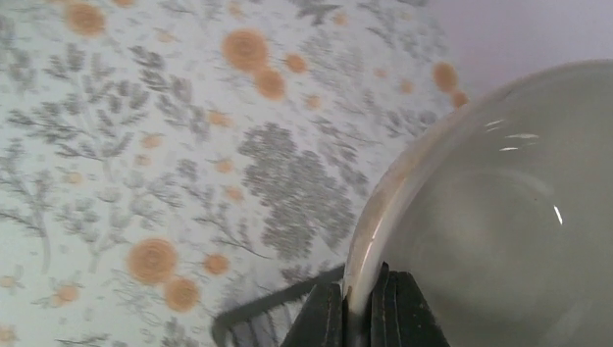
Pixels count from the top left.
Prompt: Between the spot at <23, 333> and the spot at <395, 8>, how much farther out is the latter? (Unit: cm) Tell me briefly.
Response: Something like 16.4 cm.

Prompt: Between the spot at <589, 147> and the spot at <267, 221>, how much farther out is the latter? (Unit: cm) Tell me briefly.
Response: Something like 32.2 cm.

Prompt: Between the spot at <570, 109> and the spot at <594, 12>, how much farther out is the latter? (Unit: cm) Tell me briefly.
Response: Something like 27.9 cm.

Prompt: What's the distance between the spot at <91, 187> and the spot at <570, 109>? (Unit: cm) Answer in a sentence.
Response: That's roughly 36.8 cm.

